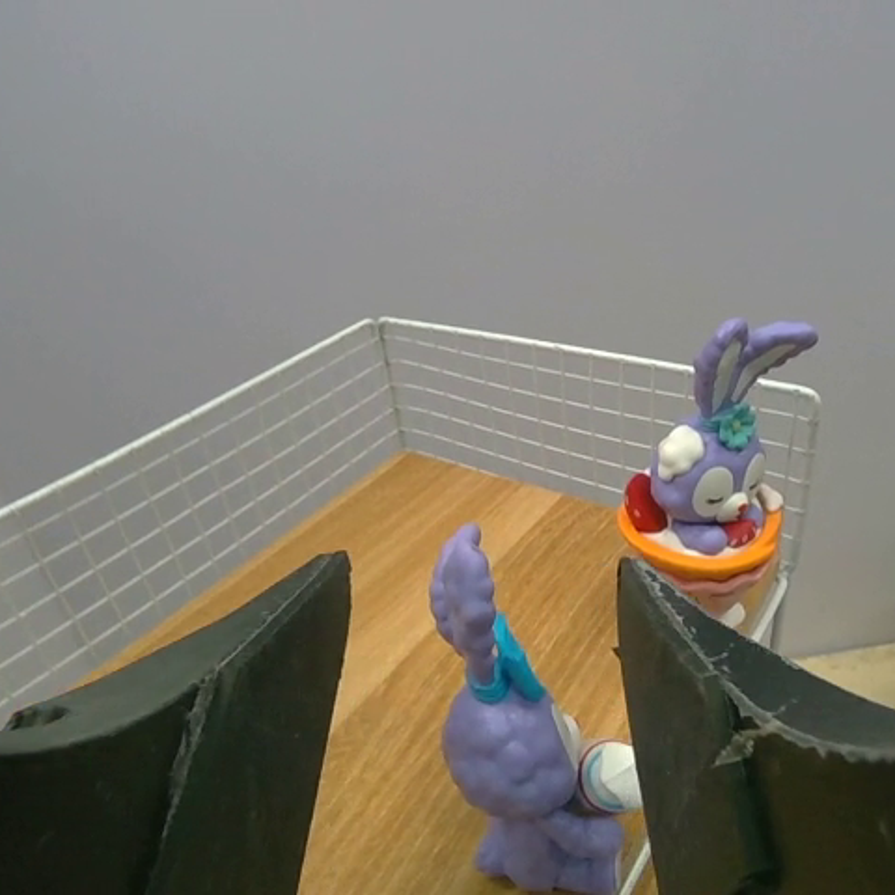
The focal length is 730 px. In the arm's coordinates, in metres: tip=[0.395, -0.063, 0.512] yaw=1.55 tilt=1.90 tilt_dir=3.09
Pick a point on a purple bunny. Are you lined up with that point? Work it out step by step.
Purple bunny: pixel (709, 465)
Going straight down, the gripper lands at: (486, 613)
Offset right in the image ~ 0.061 m
Offset up in the image ~ 0.058 m
Image right, in the arm's axes = (cos(yaw), sin(yaw)) = (cos(1.55), sin(1.55)) = (0.021, 1.000)
Image up, in the arm's axes = (-sin(yaw), cos(yaw)) = (-1.000, 0.021)
Move = offset right * image right + offset up * image up = 0.061 * (0.021, 1.000) + 0.058 * (-1.000, 0.021) = (-0.057, 0.062) m
Goal = tip + move = (0.395, -0.063) + (-0.057, 0.062) = (0.338, -0.001) m
Length of the move = sqrt((-0.057)**2 + 0.062**2) = 0.084 m
Lined up (within 0.02 m)? 0.084 >= 0.02, so no
